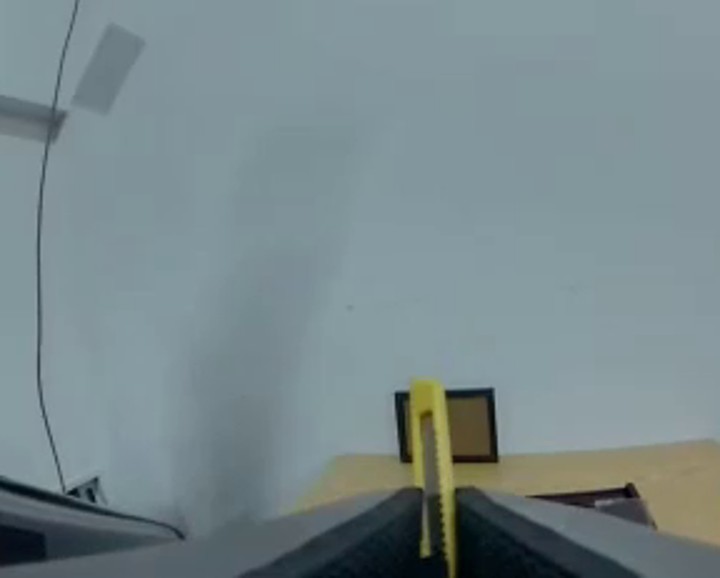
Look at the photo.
Estimate the distance between the camera and pixel (173, 101). Answer in cm. A rough figure will do. Tell me briefly. That's 73cm.
What distance is pixel (456, 356) from the camera at (cm)? A rough figure will do. Tell me briefly. Looks like 52cm.
Guess how far pixel (88, 394) is from the lens. Answer in cm. A rough figure will do. Tell me briefly. Looks like 89cm.
Say which is nearer to the lens: pixel (141, 341) or pixel (333, 88). Tell me briefly. Pixel (333, 88) is nearer.
Depth to pixel (371, 238), please. Answer in cm. A rough figure will do. Tell me briefly. 57cm, roughly.
